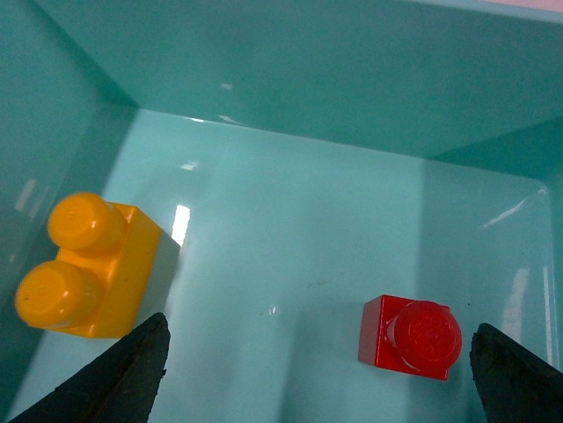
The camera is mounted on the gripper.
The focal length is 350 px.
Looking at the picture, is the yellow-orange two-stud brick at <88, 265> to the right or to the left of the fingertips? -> Left.
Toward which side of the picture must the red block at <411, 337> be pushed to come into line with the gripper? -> Left.
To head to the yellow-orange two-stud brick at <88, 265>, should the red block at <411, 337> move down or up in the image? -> Up.
